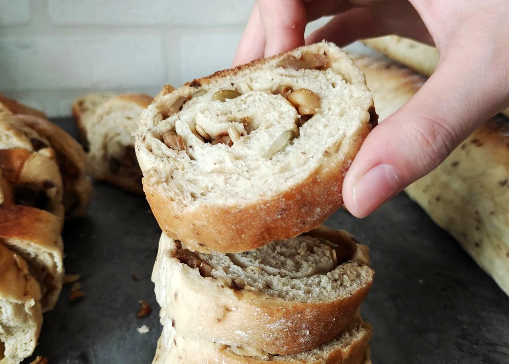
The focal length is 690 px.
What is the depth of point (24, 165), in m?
0.28
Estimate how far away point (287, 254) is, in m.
0.25
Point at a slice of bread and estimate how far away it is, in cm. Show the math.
Pixel: (255, 148)
Endpoints: (151, 206), (365, 87)
Apparent span = √((365 - 151)² + (206 - 87)²) = 245 px
Real span ≈ 7.7 cm
Depth = focal length · real span / apparent span = 690 · 7.7 / 245 = 21.7 cm
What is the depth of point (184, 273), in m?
0.23
